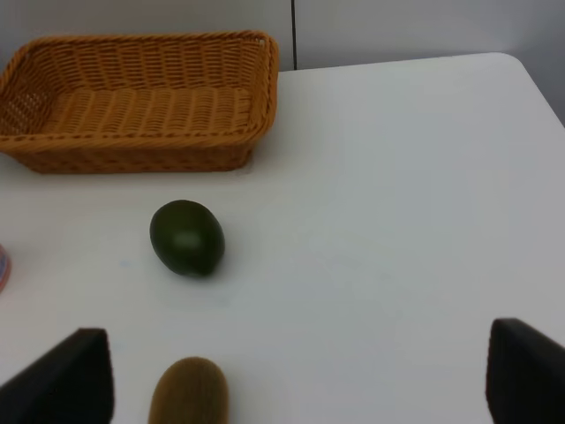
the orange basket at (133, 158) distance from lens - 53.2 centimeters.
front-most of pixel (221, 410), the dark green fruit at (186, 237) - Pixel (221, 410).
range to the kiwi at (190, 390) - 35.0 centimeters.
